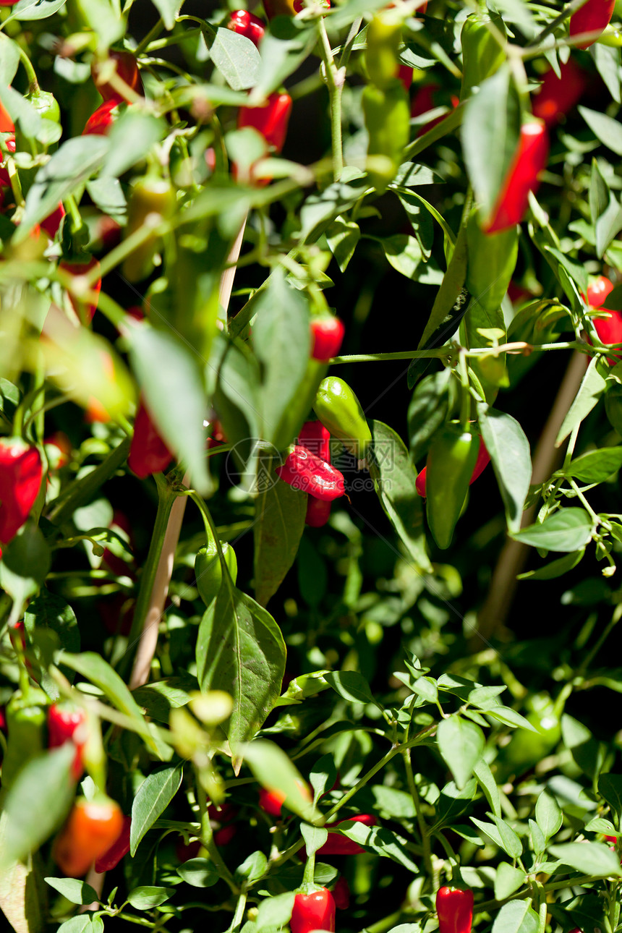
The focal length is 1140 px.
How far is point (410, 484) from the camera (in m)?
0.481
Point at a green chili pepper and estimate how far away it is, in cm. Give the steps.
Position in the image: (448, 479)
Edges: (438, 546), (457, 424)
Size in the image = √((457 - 438)² + (546 - 424)²) = 123 px
True size ≈ 4.7 cm
Distance from the camera = focal length · true size / size in the image = 1140 · 4.7 / 123 = 43.6 cm
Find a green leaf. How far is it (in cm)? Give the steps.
Position in the image: (173, 395)
Edges: (148, 325), (206, 488)
Size in the image = √((206 - 148)² + (488 - 325)²) = 173 px
True size ≈ 4.6 cm
Distance from the camera = focal length · true size / size in the image = 1140 · 4.6 / 173 = 30.3 cm
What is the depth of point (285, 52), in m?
0.352
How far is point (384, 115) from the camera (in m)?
0.368
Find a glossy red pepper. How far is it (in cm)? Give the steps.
Position in the image: (521, 179)
Edges: (495, 232), (543, 123)
Size in the image = √((543 - 495)² + (232 - 123)²) = 119 px
True size ≈ 3.8 cm
Distance from the camera = focal length · true size / size in the image = 1140 · 3.8 / 119 = 36.4 cm
